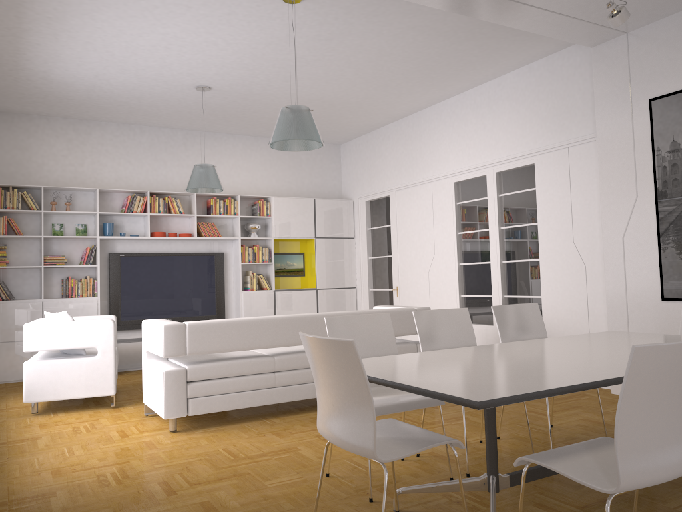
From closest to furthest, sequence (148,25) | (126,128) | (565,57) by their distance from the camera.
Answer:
(148,25), (565,57), (126,128)

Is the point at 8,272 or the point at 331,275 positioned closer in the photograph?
the point at 8,272

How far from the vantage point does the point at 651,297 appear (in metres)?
5.21

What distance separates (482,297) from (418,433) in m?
4.99

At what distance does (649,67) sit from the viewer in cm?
523

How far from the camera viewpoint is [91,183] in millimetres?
8304

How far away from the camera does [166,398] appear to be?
4.54 meters

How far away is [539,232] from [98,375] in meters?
4.77

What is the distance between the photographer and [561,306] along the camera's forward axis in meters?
6.26

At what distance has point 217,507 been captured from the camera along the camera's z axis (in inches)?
120

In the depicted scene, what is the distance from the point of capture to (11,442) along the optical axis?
4.48 meters

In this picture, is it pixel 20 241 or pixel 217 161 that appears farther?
pixel 217 161

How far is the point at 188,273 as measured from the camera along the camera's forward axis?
873cm

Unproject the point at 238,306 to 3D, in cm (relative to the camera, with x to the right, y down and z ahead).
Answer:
(-155, 95, 894)

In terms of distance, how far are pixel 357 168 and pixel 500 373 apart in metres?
7.53

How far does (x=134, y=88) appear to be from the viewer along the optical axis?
704 centimetres

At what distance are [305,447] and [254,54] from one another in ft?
13.0

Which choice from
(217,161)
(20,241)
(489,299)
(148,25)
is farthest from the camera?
(217,161)

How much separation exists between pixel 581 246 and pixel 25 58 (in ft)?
19.6

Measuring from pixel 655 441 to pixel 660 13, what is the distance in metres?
4.40

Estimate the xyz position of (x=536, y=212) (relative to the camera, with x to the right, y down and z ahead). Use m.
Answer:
(2.19, -0.35, 6.61)

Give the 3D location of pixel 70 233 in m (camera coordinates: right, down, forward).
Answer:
(-3.69, -0.14, 8.05)
